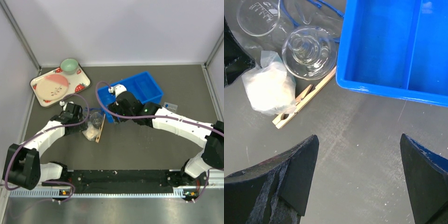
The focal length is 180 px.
What's the along-axis gap between the gripper tips and the wad at (270,89) (inches)?
4.8 in
Find the left/right offset of the wad at (270,89) relative to the tips of the gripper. [inches]
Left 5.3 in
How far forward along the gripper's axis does the thin wooden stick at (305,101) sit relative to the gripper's fingertips (inches)?
5.0 in
You're trying to reach the thin wooden stick at (305,101). Move left or right?
Left
